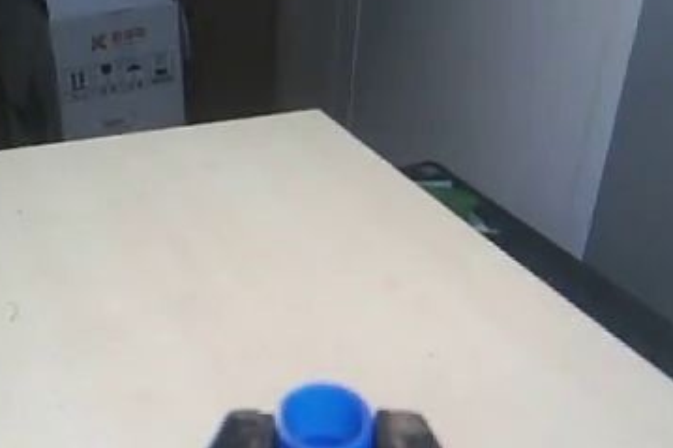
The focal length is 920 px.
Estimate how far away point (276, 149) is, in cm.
74.9
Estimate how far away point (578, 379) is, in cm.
50.8
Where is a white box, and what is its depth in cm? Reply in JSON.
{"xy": [113, 12], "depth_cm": 136.4}
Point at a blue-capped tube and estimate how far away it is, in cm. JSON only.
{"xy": [325, 420], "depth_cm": 11.4}
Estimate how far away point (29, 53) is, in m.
1.46
